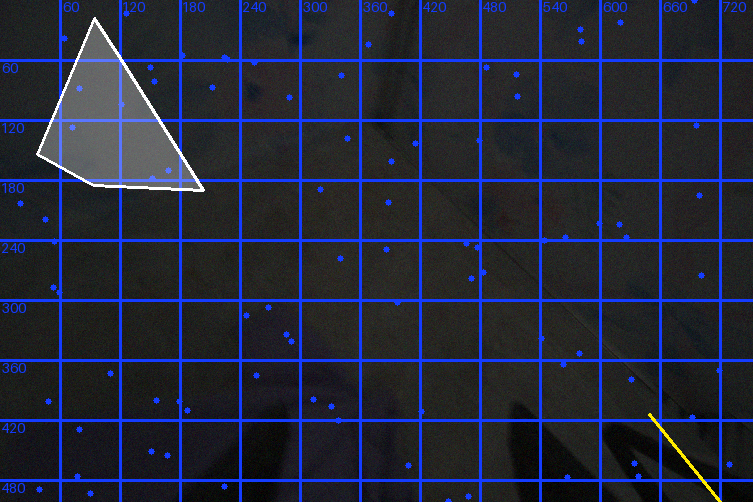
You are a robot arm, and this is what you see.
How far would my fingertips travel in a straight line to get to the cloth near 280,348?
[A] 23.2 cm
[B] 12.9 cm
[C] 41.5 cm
A
